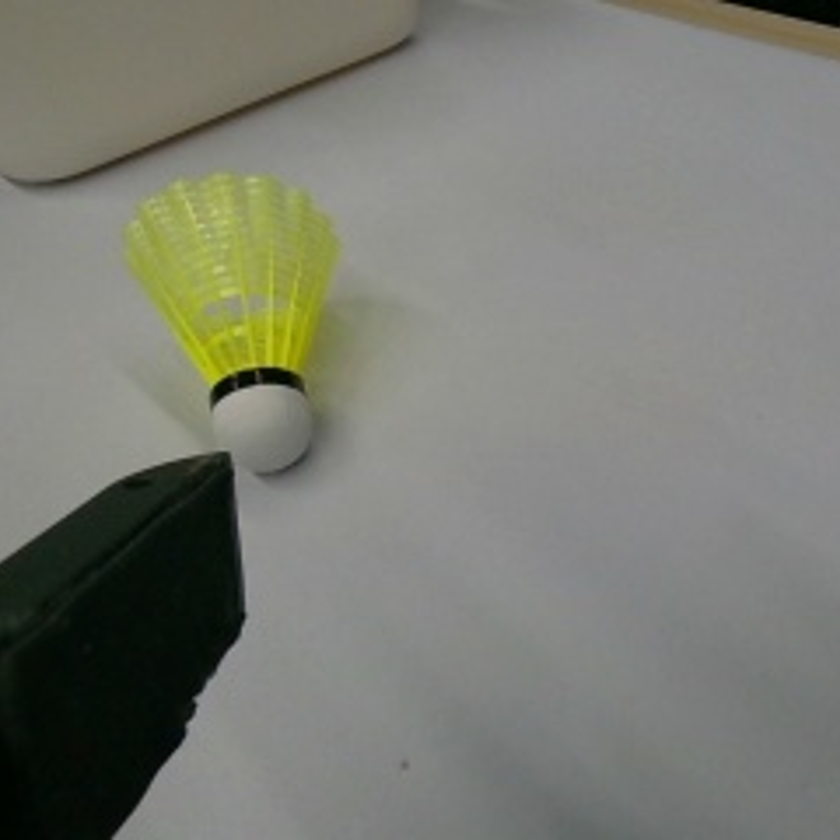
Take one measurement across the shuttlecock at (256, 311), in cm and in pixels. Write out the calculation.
Physical span ≈ 5.0 cm
Opposite edges: (183, 348), (330, 274)
Span in the image = √((330 - 183)² + (348 - 274)²) = 165 px
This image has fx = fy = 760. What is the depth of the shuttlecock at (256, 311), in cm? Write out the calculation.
Depth = focal length × physical span / span in the image = 760 × 5.0 / 165 = 23.0 cm
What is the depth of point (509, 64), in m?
0.412
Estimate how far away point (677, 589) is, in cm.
18.1
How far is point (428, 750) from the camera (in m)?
0.160
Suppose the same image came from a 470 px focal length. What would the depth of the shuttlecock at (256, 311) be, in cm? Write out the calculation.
Depth = focal length × physical span / span in the image = 470 × 5.0 / 165 = 14.2 cm
